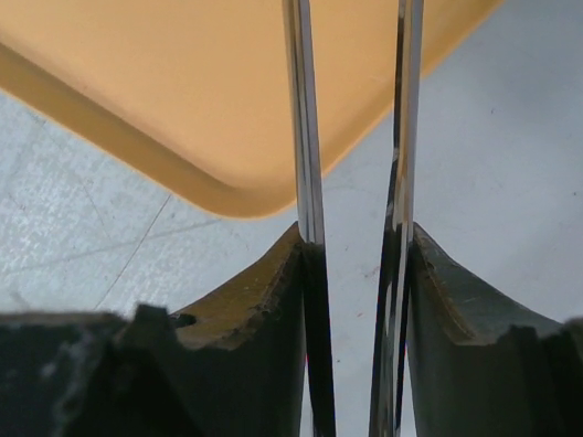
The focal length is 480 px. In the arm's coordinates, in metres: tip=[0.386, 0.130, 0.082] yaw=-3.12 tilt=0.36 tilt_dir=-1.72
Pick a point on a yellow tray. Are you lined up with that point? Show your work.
Yellow tray: pixel (104, 7)
Going straight down, the gripper lands at: (346, 136)
Offset right in the image ≈ -0.089 m
Offset up in the image ≈ 0.057 m
Image right, in the arm's axes = (cos(yaw), sin(yaw)) = (cos(-3.12), sin(-3.12)) = (-1.000, -0.022)
Image up, in the arm's axes = (-sin(yaw), cos(yaw)) = (0.022, -1.000)
Move = offset right · image right + offset up · image up = -0.089 · (-1.000, -0.022) + 0.057 · (0.022, -1.000) = (0.090, -0.055) m
Target = tip + move = (0.386, 0.130) + (0.090, -0.055) = (0.476, 0.075) m
Distance to move = √(0.090² + (-0.055)²) = 0.105 m
Lined up (within 0.02 m)? 0.105 ≥ 0.02, so no
